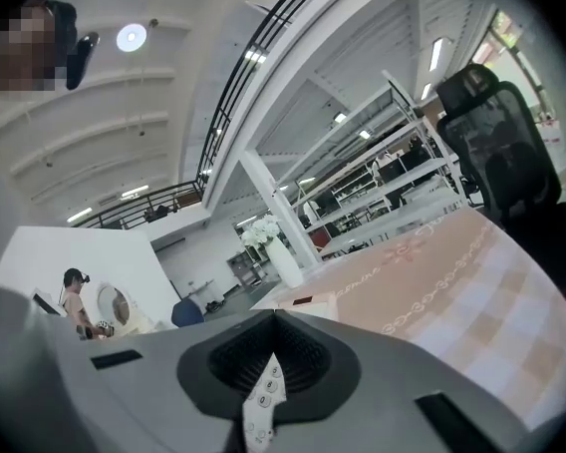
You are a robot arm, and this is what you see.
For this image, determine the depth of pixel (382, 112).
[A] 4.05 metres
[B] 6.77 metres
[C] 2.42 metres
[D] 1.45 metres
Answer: D
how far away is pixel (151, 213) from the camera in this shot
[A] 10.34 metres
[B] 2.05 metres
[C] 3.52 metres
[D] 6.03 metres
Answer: C
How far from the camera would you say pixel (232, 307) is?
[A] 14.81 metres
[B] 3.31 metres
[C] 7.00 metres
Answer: B
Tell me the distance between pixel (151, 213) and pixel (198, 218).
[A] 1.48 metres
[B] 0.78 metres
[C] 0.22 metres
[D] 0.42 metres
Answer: A
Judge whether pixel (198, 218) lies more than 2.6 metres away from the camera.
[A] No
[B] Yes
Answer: B
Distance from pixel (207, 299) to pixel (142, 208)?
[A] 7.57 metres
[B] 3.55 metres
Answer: B
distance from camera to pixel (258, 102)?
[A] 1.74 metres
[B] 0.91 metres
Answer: A
